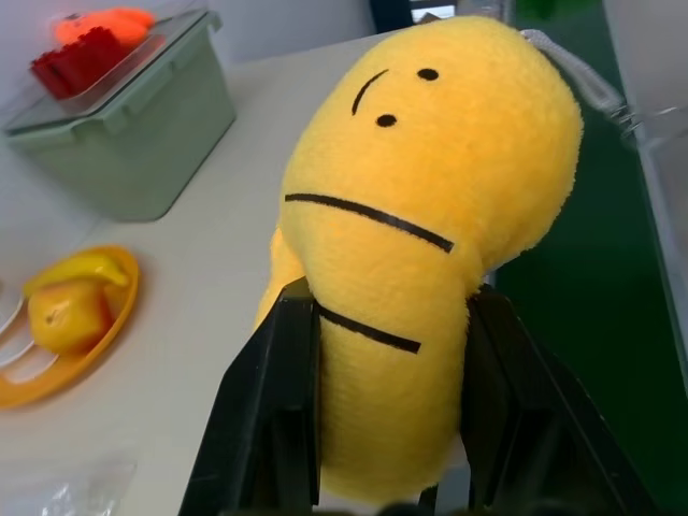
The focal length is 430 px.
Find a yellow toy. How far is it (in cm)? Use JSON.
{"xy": [431, 169], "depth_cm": 7.1}
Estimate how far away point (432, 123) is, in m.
0.074
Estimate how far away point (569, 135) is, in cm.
8.1
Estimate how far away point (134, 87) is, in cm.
44.9
